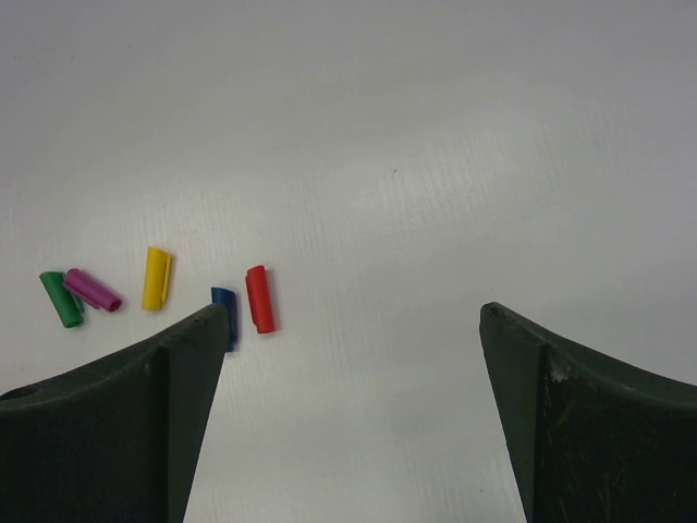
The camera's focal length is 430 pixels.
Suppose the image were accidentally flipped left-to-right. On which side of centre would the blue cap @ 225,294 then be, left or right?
right

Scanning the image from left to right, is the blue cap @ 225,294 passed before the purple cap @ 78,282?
no

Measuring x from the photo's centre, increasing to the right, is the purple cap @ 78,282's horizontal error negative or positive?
negative

